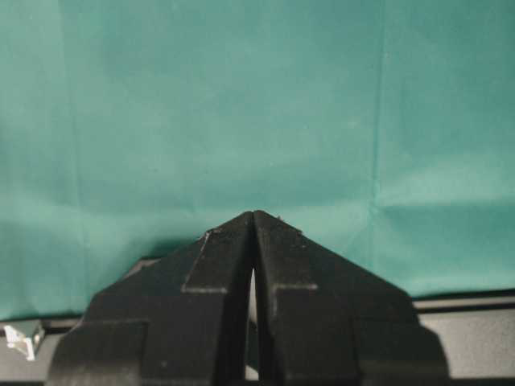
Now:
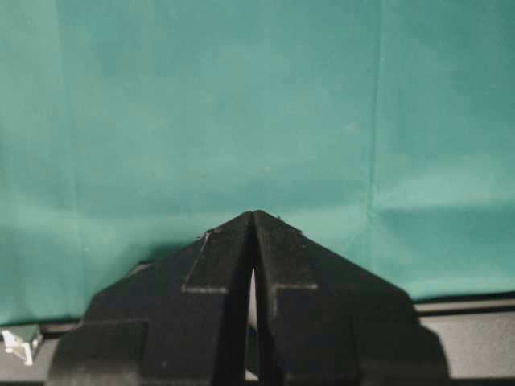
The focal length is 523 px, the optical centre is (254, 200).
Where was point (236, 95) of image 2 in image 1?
[238, 91]
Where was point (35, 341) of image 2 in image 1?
[37, 336]
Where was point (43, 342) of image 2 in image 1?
[45, 338]
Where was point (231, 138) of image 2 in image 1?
[233, 134]
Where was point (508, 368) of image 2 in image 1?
[509, 366]
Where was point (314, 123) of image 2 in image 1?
[316, 119]
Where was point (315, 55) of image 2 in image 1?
[317, 51]
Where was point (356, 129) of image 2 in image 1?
[358, 126]
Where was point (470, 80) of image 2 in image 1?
[474, 76]
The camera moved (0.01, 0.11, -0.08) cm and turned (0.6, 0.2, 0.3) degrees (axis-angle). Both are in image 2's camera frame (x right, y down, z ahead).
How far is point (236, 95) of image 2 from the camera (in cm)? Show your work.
Match in image 1: (238, 91)
Lens distortion: small
With the camera's turn undone = (238, 91) rotated by (-0.6, -0.2, -0.3) degrees = (236, 97)
Shift in y = 97 − 95 = 2 px, too small to triangulate
Estimated depth ≈ 36.2 cm
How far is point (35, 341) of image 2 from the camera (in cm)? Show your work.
Match in image 1: (37, 336)
Lens distortion: small
With the camera's turn undone = (37, 336) rotated by (-0.6, -0.2, -0.3) degrees = (35, 343)
Shift in y = 343 − 341 = 2 px, too small to triangulate
Estimated depth ≈ 40.0 cm
